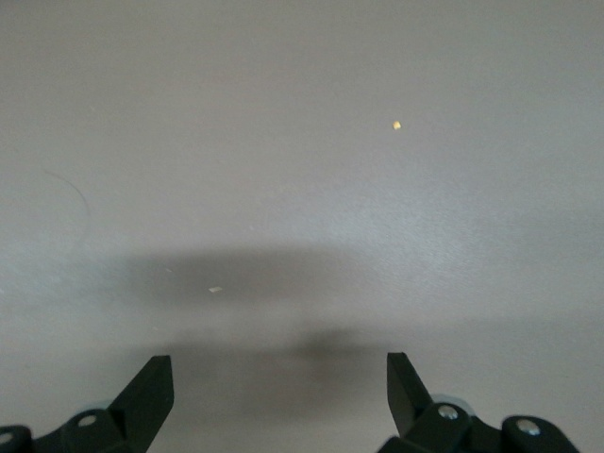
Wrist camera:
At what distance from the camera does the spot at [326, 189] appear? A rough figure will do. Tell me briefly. That's 23 cm.
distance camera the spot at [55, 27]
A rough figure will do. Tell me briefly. It's about 25 cm away.
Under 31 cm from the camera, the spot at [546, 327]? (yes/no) Yes
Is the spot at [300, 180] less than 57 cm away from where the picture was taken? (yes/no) Yes
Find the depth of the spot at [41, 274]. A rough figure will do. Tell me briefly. 23 cm from the camera.
